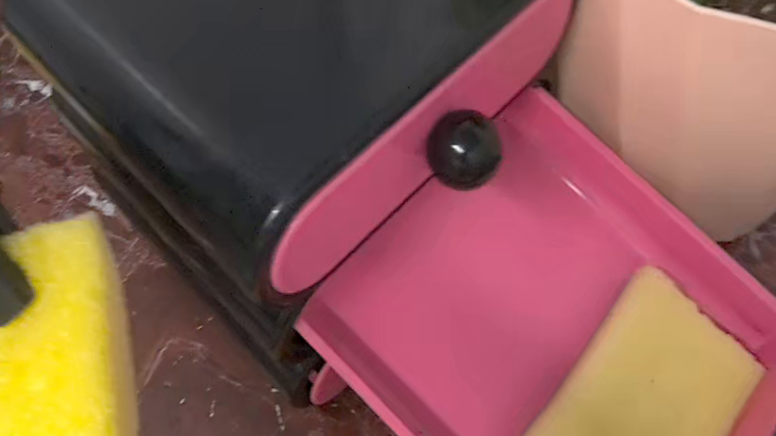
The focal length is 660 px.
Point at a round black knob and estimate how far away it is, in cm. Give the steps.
Pixel: (463, 140)
Edges: (427, 150), (501, 150)
Apparent size = 501 - 427 = 74 px
True size ~ 2.8 cm
Distance = focal length * true size / apparent size = 660 * 2.8 / 74 = 25.0 cm
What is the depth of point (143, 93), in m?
0.254
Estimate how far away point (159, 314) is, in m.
0.402
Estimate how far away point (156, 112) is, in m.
0.249
